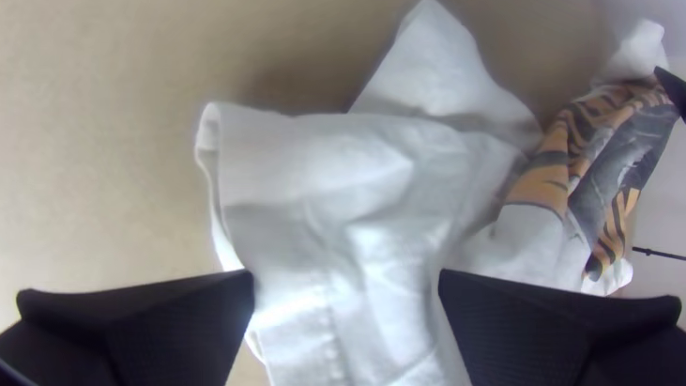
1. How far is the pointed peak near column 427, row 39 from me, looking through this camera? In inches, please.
I'd estimate 5.4 in.
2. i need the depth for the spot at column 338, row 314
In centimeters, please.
Close to 11.0 cm.
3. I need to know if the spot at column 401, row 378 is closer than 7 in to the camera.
yes
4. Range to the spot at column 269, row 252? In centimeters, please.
The depth is 10.4 cm.
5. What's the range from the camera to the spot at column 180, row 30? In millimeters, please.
Estimated at 103 mm.
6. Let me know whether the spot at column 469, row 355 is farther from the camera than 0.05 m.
yes
